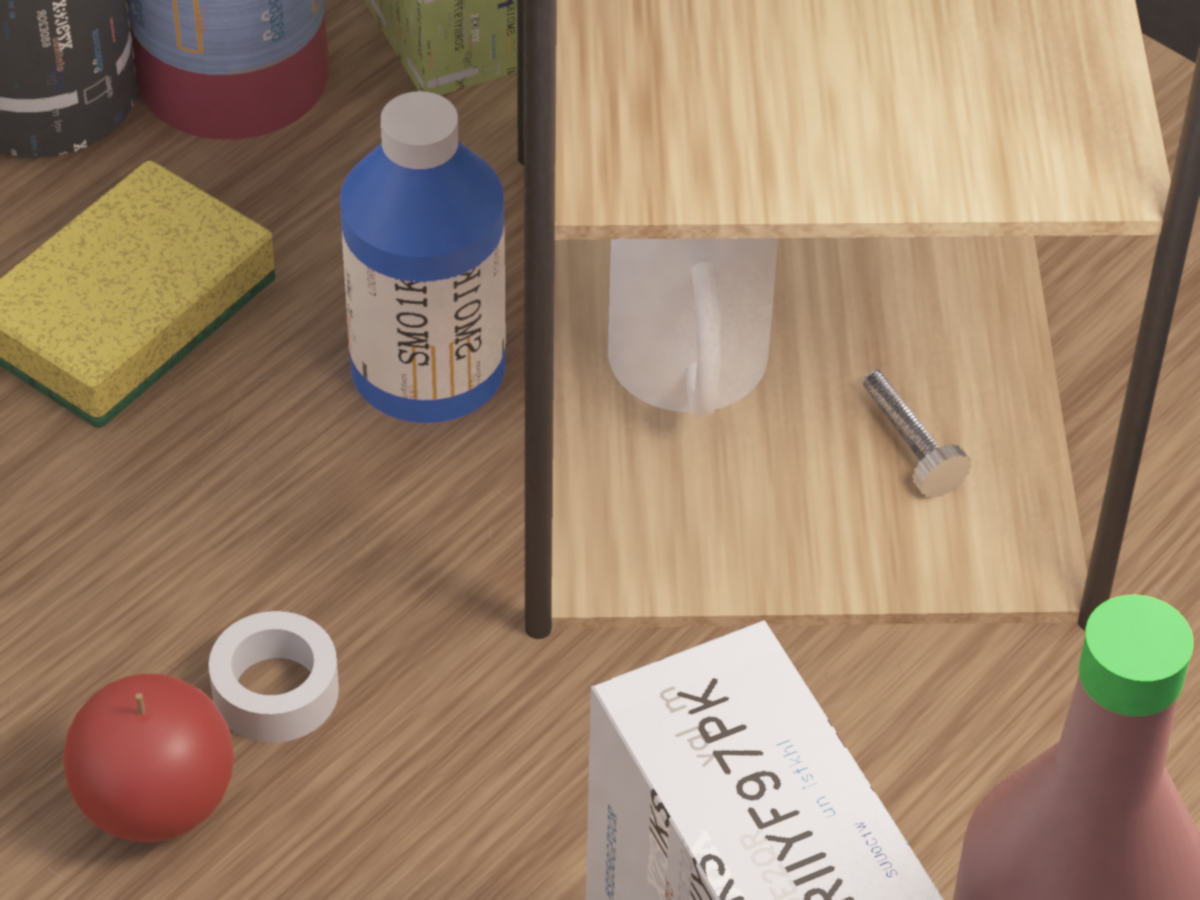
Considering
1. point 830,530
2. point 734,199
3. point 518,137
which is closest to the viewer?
point 734,199

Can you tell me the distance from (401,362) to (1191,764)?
35.5 cm

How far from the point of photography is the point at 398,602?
129.5 cm

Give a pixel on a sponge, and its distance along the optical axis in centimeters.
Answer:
(128, 292), 136.1 centimeters

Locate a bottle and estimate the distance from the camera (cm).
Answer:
[424, 267], 128.4 cm

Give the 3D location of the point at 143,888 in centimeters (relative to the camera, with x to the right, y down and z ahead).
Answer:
(-17.0, 16.3, 120.7)

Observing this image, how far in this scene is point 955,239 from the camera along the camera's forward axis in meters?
1.420

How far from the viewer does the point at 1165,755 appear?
945 millimetres

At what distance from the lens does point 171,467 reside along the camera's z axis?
1.338m

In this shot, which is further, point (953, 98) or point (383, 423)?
point (383, 423)

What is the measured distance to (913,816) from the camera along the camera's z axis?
4.047 ft

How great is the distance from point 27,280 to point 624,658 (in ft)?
1.003

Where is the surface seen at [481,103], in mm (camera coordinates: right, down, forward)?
(-54, -158, 1481)

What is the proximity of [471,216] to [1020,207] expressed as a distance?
25.3 centimetres

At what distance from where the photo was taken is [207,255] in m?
1.376

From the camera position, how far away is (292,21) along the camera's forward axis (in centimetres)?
142.7

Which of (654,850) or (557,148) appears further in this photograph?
(557,148)

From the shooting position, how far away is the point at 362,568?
1.306m

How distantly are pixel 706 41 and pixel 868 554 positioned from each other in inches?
9.49
